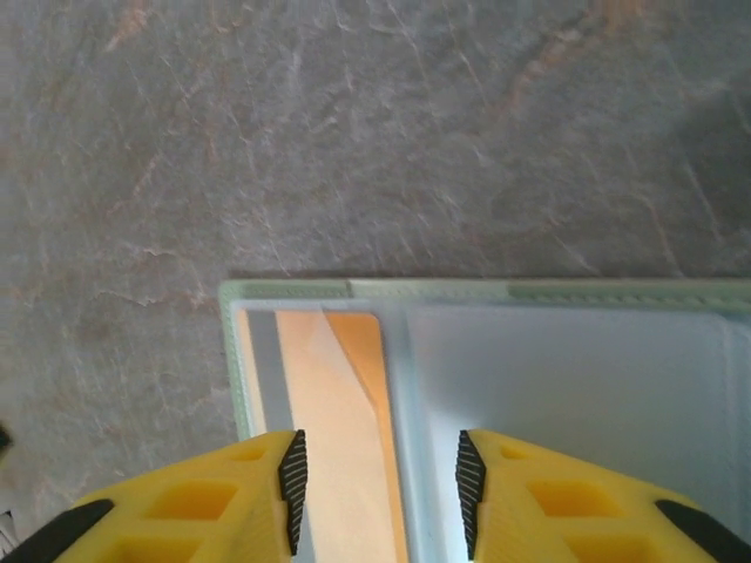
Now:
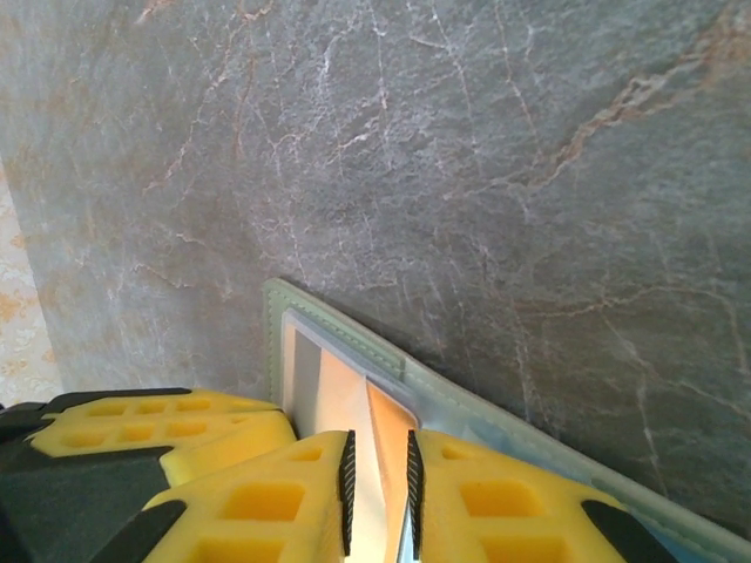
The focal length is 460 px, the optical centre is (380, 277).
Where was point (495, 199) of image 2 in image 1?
[453, 152]
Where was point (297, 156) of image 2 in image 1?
[270, 148]
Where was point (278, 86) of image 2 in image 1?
[251, 87]
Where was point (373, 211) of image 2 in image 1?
[345, 185]
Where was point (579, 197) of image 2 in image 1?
[522, 136]
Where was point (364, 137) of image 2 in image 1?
[334, 120]
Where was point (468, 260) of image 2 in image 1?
[434, 211]
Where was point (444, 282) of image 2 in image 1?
[414, 236]
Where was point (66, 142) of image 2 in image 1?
[19, 180]
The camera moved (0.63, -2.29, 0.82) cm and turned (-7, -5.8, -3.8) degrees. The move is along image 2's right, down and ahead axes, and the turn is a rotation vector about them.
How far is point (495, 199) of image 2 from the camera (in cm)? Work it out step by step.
Same point in image 1: (453, 152)
Lens distortion: small
Without the rotation = (453, 152) rotated by (7, 5.8, 3.8) degrees = (517, 93)
Parallax in y = 93 - 199 = -106 px
Pixels from centre = 93 - 277 = -184 px
Depth = (focal length * move down - pixels from centre * move ahead) / parallax = (460 * (-2.29) - (-184) * 0.82) / (-106) = (-1053.4 - (-150.88)) / (-106) = -902.52 / (-106) = 8.5 cm
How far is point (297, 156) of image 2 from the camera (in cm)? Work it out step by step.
Same point in image 1: (270, 148)
Lens distortion: small
Without the rotation = (270, 148) rotated by (7, 5.8, 3.8) degrees = (325, 82)
Parallax in y = 82 - 156 = -74 px
Pixels from centre = 82 - 277 = -195 px
Depth = (focal length * move down - pixels from centre * move ahead) / parallax = (460 * (-2.29) - (-195) * 0.82) / (-74) = (-1053.4 - (-159.9)) / (-74) = -893.5 / (-74) = 12.1 cm
